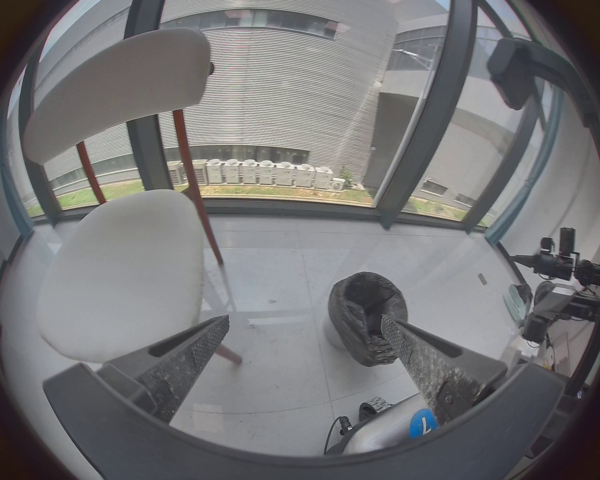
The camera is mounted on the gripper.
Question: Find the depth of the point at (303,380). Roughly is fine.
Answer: About 44 cm

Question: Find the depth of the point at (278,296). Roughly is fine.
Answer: About 64 cm

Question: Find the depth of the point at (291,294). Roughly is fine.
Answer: About 66 cm

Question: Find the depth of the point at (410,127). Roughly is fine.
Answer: About 73 cm

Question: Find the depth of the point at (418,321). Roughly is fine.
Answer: About 65 cm

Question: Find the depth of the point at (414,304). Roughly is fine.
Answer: About 71 cm

